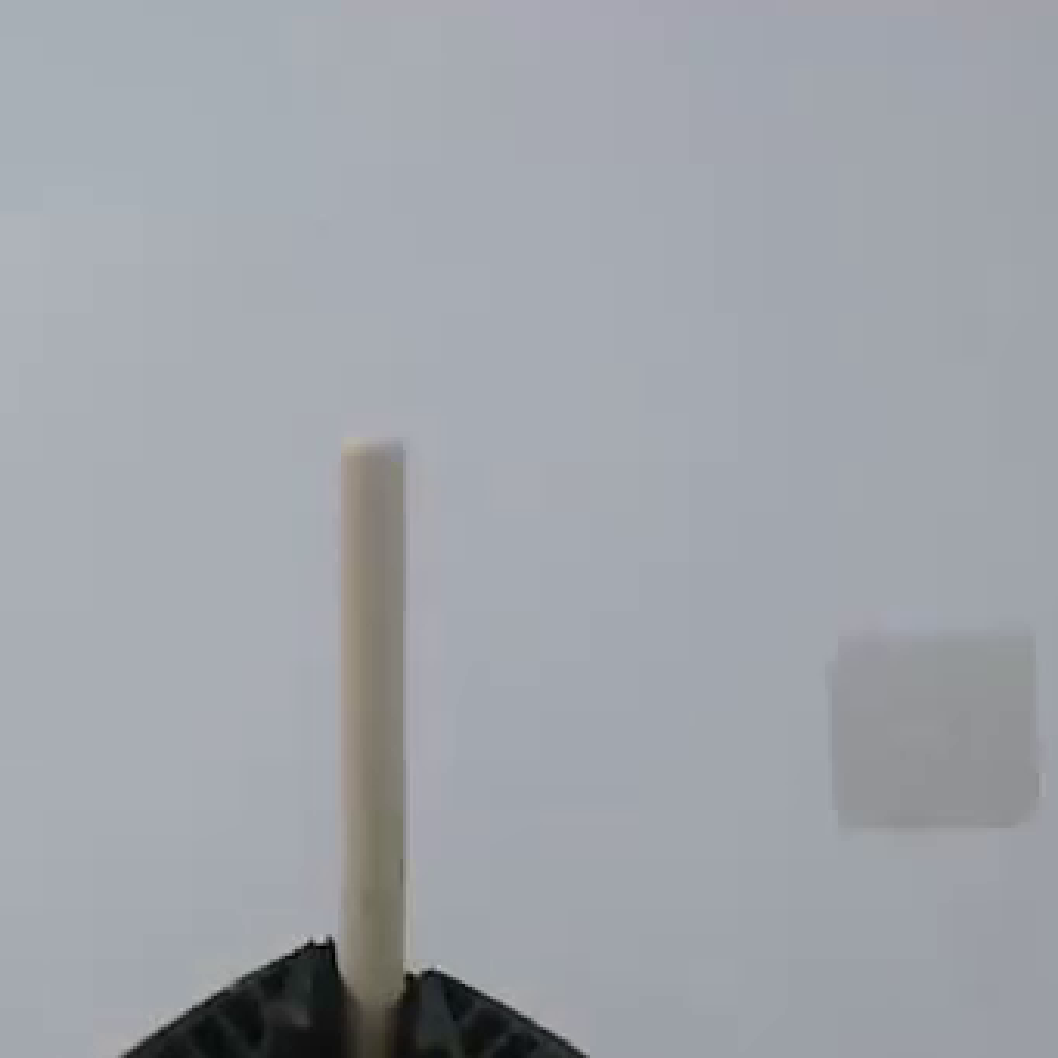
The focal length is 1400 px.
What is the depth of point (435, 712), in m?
0.423
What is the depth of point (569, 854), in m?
0.413
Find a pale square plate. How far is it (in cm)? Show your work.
Position in the image: (938, 730)
Edges: (931, 630), (936, 828)
Size in the image = sqrt((936 - 931)**2 + (828 - 630)**2) = 198 px
True size ~ 5.3 cm
Depth = focal length * true size / size in the image = 1400 * 5.3 / 198 = 37.5 cm
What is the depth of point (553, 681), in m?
0.412
